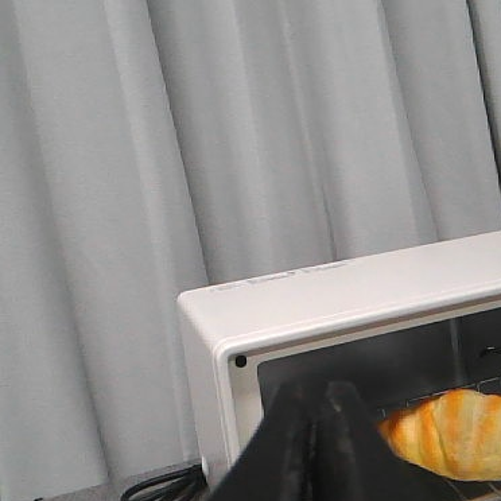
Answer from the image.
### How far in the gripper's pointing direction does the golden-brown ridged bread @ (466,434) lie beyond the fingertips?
About 11.0 inches, forward only.

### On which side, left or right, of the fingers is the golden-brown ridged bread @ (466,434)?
Easy: right.

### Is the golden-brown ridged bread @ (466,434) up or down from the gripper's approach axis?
Move the gripper down.

